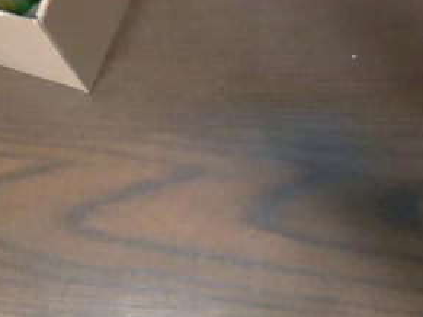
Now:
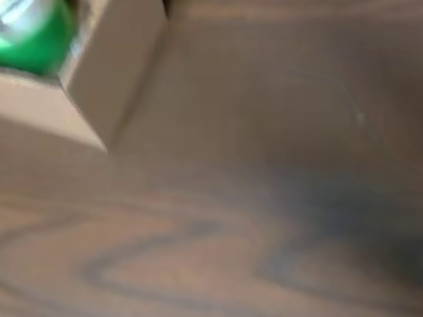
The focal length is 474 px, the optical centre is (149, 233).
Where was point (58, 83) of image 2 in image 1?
[33, 16]
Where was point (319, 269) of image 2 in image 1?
[307, 214]
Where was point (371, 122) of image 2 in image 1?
[365, 61]
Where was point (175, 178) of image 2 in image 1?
[160, 121]
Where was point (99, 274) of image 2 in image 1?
[82, 221]
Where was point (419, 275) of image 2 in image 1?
[409, 219]
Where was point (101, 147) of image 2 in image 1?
[82, 90]
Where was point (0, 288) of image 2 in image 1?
out of view
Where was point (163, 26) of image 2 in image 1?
out of view
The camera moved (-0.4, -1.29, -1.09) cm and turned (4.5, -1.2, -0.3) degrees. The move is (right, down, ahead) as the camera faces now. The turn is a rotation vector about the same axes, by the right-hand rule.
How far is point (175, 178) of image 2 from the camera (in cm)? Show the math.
Same point in image 1: (160, 121)
Lens distortion: small
Corrected for the turn = (160, 121) rotated by (-4.5, 1.2, 0.3) degrees = (170, 160)
Disparity in y = 160 − 178 = -18 px
Pixels from centre = 160 − 233 = -73 px
Depth = (focal length × move down − pixels from centre × move ahead) / disparity = (474 × (-1.29) − (-73) × (-1.09)) / (-18) = (-611.46 − 79.57) / (-18) = -691.03 / (-18) = 38.4 cm
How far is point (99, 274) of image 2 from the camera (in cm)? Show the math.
Same point in image 1: (82, 221)
Lens distortion: small
Corrected for the turn = (82, 221) rotated by (-4.5, 1.2, 0.3) degrees = (92, 258)
Disparity in y = 258 − 274 = -16 px
Pixels from centre = 258 − 233 = 25 px
Depth = (focal length × move down − pixels from centre × move ahead) / disparity = (474 × (-1.29) − 25 × (-1.09)) / (-16) = (-611.46 − (-27.25)) / (-16) = -584.21 / (-16) = 36.5 cm
